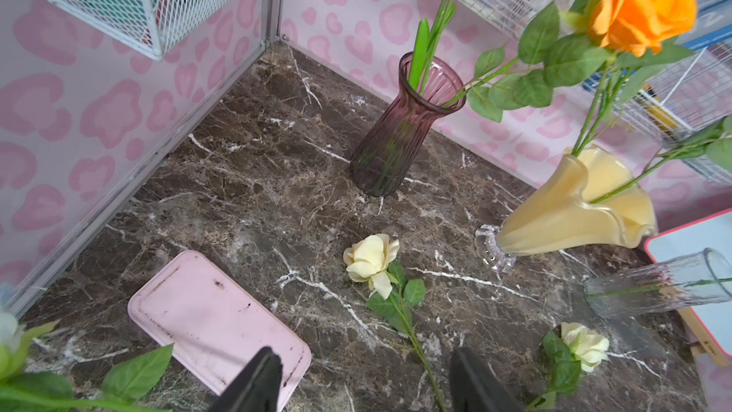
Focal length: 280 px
Horizontally in the camera view, the space between the cream rose at (370, 255) and the yellow vase lies on which side of the cream rose at (370, 255), right or left?
right

Which side of the frame should the arm head for if it wants to touch the yellow vase: right or left?
right

